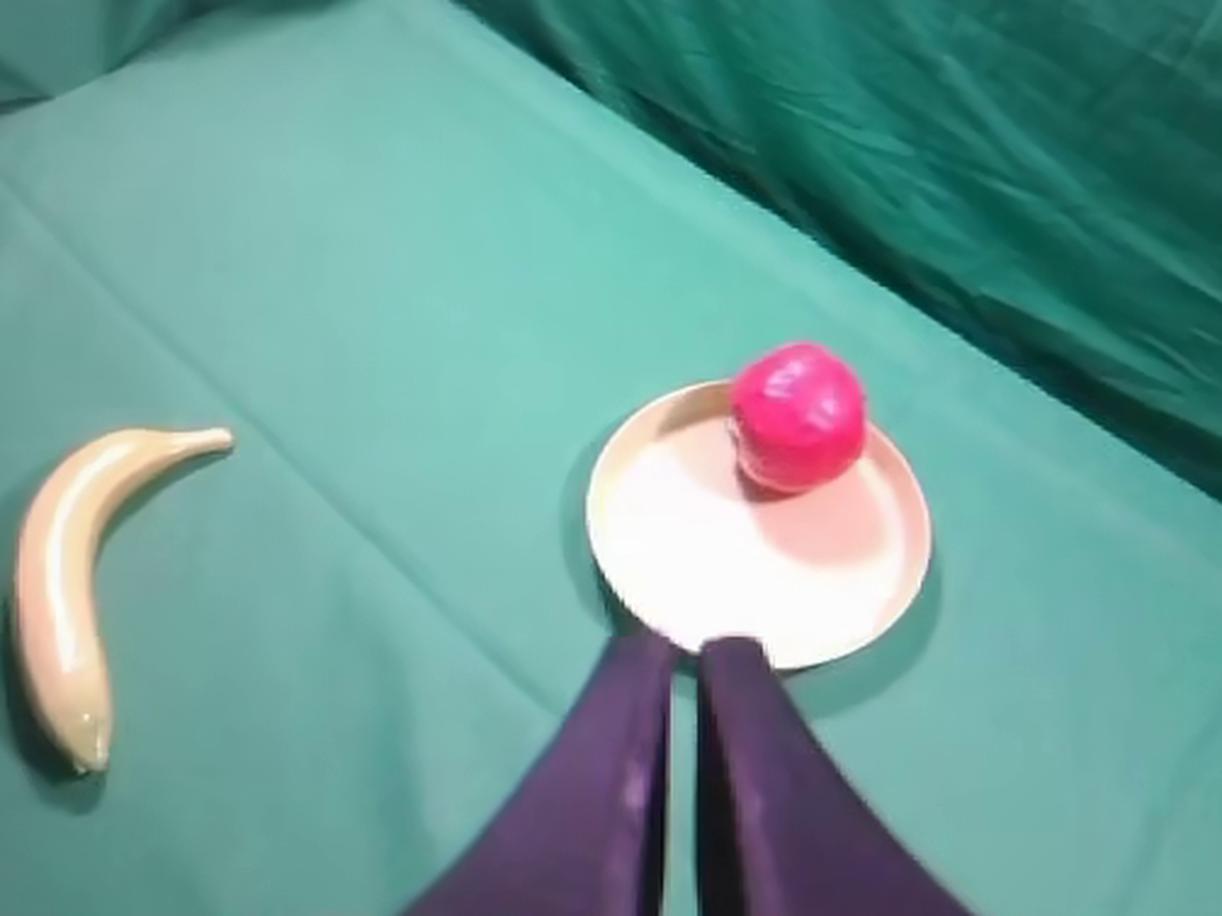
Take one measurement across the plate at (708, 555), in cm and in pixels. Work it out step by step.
True span ~ 18.3 cm
Edge pixels: (591, 483), (922, 580)
Apparent span = sqrt((922 - 591)**2 + (580 - 483)**2) = 345 px
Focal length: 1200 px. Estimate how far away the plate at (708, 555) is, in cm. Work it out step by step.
Distance = focal length * true span / apparent span = 1200 * 18.3 / 345 = 63.7 cm
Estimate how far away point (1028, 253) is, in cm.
73.6
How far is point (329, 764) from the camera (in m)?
0.56
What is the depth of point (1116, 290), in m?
0.71
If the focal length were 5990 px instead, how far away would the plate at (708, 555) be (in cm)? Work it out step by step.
Distance = focal length * true span / apparent span = 5990 * 18.3 / 345 = 317.7 cm
